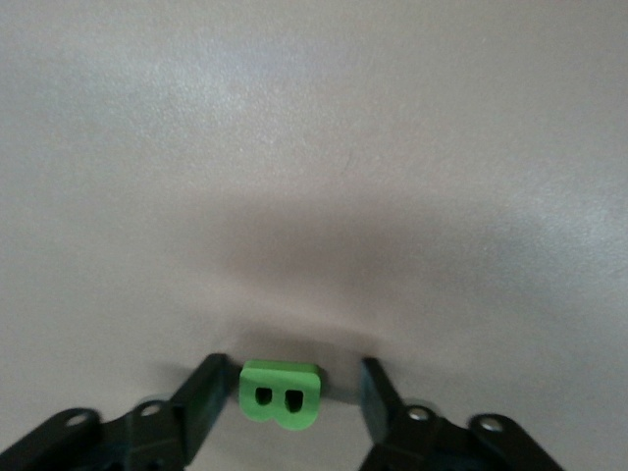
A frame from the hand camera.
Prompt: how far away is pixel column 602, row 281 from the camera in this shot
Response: 14.2 cm

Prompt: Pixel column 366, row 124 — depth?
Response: 13.5 cm

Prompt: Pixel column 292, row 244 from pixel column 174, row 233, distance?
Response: 4.5 cm

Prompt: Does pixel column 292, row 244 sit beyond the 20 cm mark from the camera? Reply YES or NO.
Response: NO

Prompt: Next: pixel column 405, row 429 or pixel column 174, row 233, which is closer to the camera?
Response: pixel column 405, row 429

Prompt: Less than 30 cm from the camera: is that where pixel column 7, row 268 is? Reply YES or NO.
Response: YES

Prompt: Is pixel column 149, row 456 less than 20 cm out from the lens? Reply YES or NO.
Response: YES

